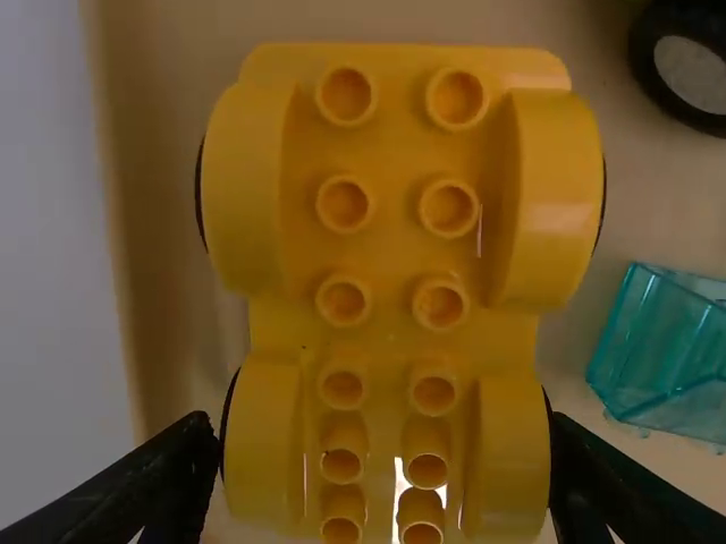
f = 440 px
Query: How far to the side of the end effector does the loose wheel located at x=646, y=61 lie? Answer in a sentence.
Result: Measured left/right from the fingertips, the loose wheel located at x=646, y=61 sits 4.8 centimetres to the right.
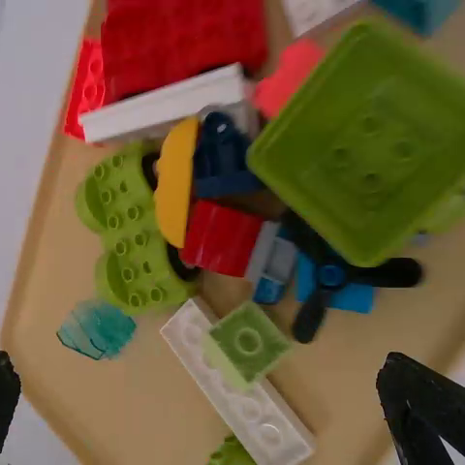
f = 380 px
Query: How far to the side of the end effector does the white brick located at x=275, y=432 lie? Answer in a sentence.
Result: Measured left/right from the fingertips, the white brick located at x=275, y=432 sits 4.1 centimetres to the right.
